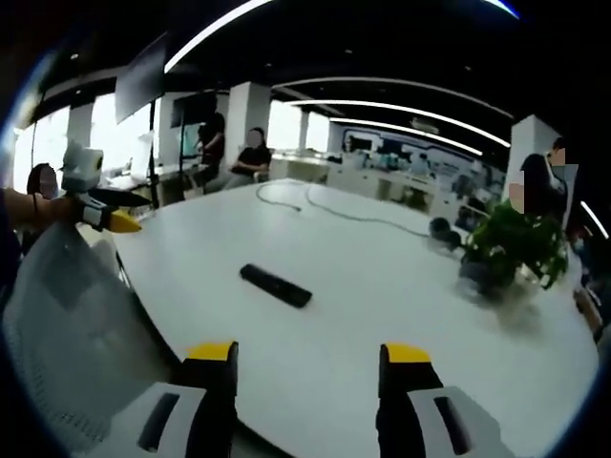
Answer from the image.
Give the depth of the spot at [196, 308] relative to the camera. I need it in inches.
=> 11 in
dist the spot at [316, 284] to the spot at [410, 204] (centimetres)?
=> 465 cm
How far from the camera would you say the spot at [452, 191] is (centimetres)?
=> 248 cm
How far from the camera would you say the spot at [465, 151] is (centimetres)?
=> 409 cm
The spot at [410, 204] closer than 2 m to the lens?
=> Nope
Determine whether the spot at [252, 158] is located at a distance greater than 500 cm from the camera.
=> Nope
